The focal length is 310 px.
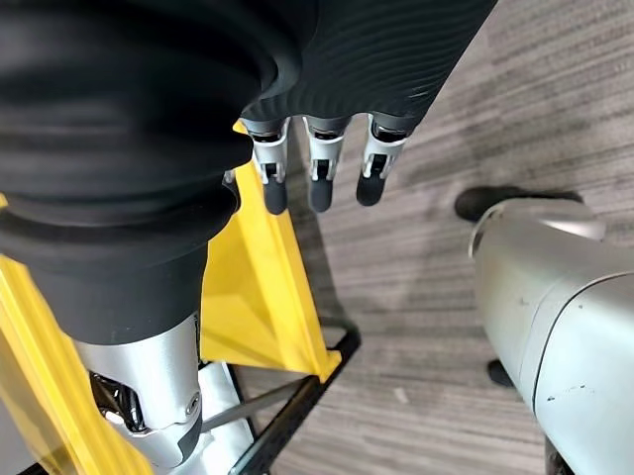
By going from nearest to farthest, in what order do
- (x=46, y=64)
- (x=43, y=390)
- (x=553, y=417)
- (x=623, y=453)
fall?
1. (x=46, y=64)
2. (x=623, y=453)
3. (x=553, y=417)
4. (x=43, y=390)

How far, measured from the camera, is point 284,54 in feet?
0.20

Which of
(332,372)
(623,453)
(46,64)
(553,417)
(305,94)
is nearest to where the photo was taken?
(46,64)

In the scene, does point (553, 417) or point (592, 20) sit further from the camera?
point (592, 20)

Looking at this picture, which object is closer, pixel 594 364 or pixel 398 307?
pixel 594 364

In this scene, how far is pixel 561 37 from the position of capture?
0.42 meters

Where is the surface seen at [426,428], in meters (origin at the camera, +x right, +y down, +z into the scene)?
(0.284, 0.403, 0.726)

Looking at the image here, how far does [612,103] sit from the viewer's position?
42.0 centimetres

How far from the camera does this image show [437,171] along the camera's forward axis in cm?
54.5

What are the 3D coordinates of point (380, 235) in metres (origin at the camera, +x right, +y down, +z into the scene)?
(0.157, -0.037, 0.629)

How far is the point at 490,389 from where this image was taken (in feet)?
2.00

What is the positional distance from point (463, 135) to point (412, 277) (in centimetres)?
26.8

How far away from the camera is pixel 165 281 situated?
0.06m

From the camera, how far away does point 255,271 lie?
0.60 m

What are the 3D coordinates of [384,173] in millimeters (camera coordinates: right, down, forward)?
(45, -43, 171)

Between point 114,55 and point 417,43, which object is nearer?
point 114,55

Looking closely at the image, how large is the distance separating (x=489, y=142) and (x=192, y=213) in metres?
0.57

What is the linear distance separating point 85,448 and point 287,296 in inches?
14.09

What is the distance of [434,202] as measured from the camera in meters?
0.56

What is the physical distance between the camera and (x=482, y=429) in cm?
64.7

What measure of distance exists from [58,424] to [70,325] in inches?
10.57

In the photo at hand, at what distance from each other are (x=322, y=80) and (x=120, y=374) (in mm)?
92

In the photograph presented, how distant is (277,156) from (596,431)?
0.673 ft
